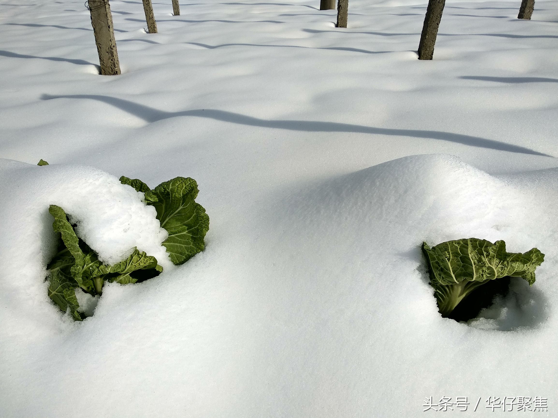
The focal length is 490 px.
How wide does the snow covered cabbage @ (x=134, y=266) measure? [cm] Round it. Roughly 35 centimetres.
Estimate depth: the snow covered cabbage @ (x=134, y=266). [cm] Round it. Roughly 97 centimetres from the viewpoint.
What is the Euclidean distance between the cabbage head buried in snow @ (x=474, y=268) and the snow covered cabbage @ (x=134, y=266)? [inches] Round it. Straight line: 26 inches.
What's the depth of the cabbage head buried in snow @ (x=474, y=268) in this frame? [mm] 882 millimetres or so.
